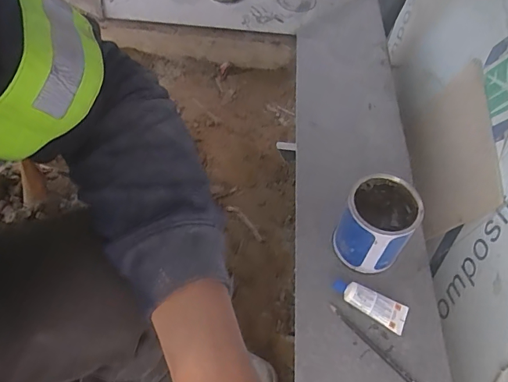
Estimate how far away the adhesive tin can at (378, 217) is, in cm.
63.1
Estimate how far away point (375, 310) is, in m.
0.605
